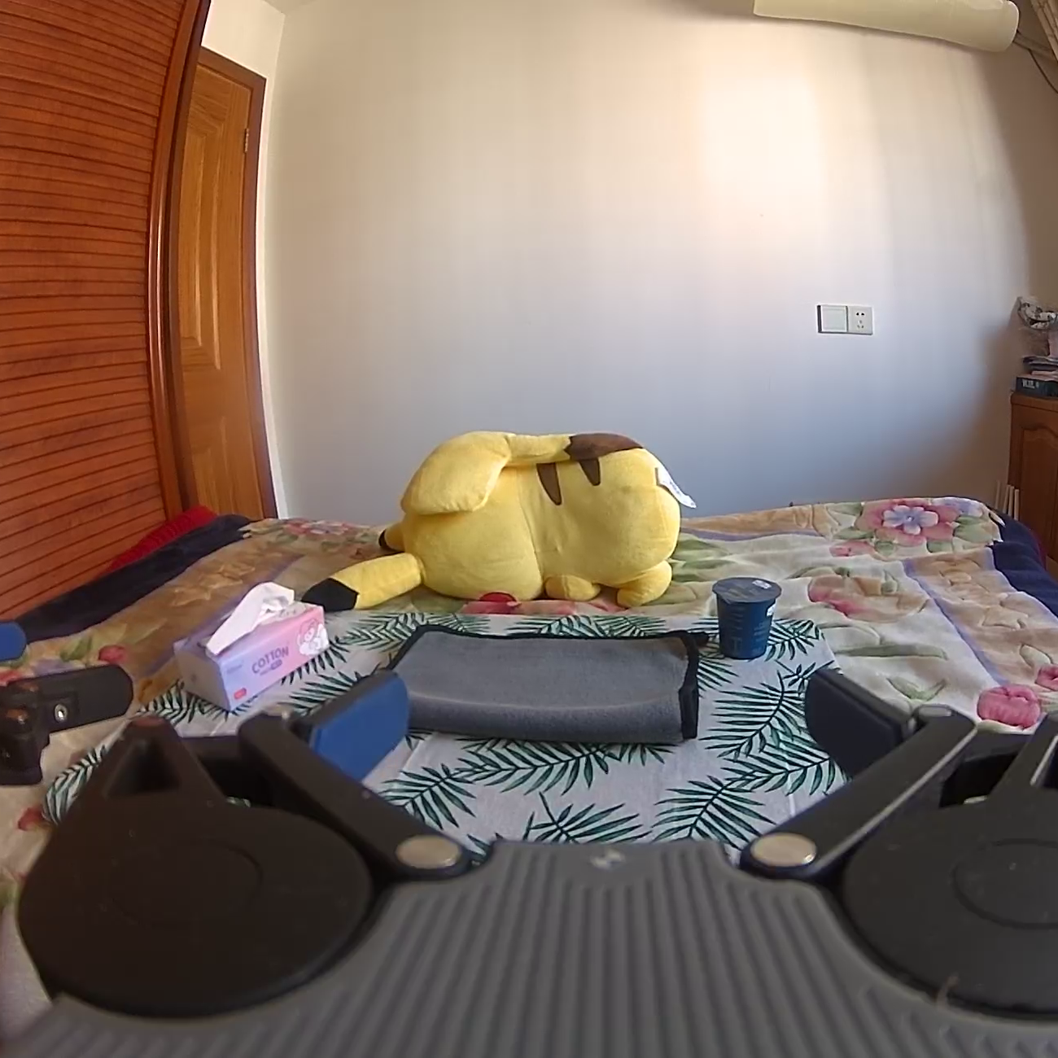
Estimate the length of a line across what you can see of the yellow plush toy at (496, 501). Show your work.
True span ≈ 21.7 cm
Endpoints: (495, 432), (498, 591)
Apparent span = √((498 − 495)² + (591 − 432)²) = 159 px
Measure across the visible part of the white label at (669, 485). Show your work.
True span ≈ 6.7 cm
Endpoints: (656, 470), (688, 507)
Apparent span = √((688 − 656)² + (507 − 470)²) = 49 px
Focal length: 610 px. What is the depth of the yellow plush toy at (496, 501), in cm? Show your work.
Depth = focal length × true span ÷ apparent span = 610 × 21.7 ÷ 159 = 83.3 cm
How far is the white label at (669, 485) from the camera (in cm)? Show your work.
Depth = focal length × true span ÷ apparent span = 610 × 6.7 ÷ 49 = 83.4 cm
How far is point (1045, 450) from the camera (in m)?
1.407
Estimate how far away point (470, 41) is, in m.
1.461
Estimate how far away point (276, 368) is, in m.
1.840
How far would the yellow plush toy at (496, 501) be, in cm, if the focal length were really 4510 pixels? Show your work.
Depth = focal length × true span ÷ apparent span = 4510 × 21.7 ÷ 159 = 615.5 cm
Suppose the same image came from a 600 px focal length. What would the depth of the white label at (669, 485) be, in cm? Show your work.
Depth = focal length × true span ÷ apparent span = 600 × 6.7 ÷ 49 = 82.0 cm
